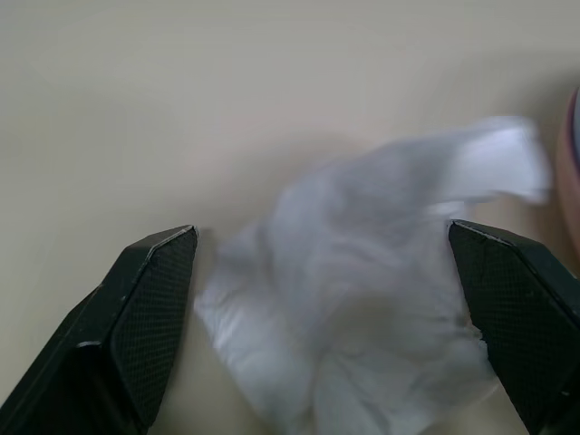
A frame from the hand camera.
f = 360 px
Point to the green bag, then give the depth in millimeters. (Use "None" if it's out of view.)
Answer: None
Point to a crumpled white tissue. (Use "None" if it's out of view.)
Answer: (362, 309)
